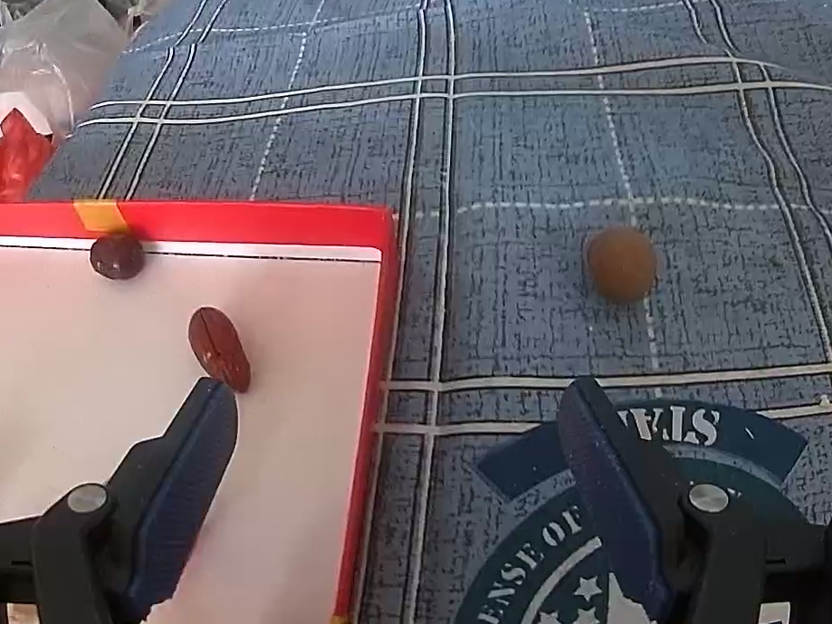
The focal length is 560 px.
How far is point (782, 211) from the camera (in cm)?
18.6
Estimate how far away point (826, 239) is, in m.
0.17
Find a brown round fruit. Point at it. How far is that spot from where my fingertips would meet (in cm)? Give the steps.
Where the fingertips would meet: at (397, 385), depth ≈ 13.1 cm
Brown round fruit: at (617, 253), depth ≈ 17.0 cm
Ahead = object depth - fingertip depth = 17.0 - 13.1 = 3.9 cm
Right of the fingertips ≈ 7.1 cm
Down from the fingertips ≈ -3.0 cm
Straight-line distance = sqrt(ahead^2 + right^2 + down^2) = sqrt(3.9^2 + 7.1^2 + (-3.0)^2) = 8.6 cm
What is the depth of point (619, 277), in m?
0.17
